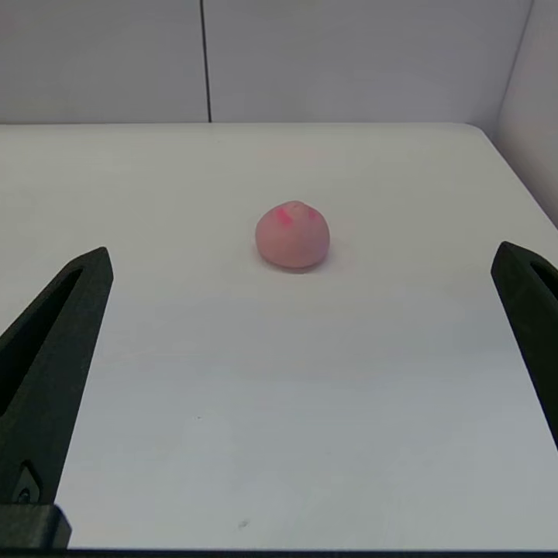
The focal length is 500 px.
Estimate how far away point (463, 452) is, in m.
0.287
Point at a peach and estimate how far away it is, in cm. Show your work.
Pixel: (291, 235)
Endpoints: (255, 236), (329, 236)
Apparent size = 329 - 255 = 74 px
Actual size ≈ 6.1 cm
Depth = focal length × actual size / apparent size = 500 × 6.1 / 74 = 41.2 cm
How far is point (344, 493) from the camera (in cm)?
27.0
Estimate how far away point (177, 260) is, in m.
0.435
